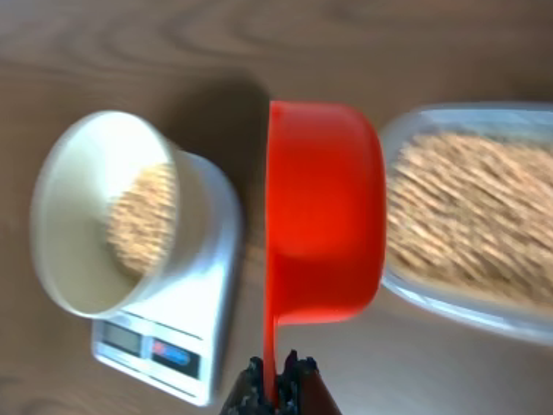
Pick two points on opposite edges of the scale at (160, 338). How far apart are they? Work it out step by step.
Actual size ≈ 20.5 cm
Edges: (142, 379), (230, 186)
Size in pixels = √((230 − 142)² + (379 − 186)²) = 212 px
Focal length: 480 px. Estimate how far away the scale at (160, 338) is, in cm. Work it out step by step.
Depth = focal length × actual size / size in pixels = 480 × 20.5 / 212 = 46.4 cm
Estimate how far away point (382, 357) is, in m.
0.351
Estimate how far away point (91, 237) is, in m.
0.450
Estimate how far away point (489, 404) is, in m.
0.311
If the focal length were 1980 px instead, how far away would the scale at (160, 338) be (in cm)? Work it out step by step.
Depth = focal length × actual size / size in pixels = 1980 × 20.5 / 212 = 191.5 cm
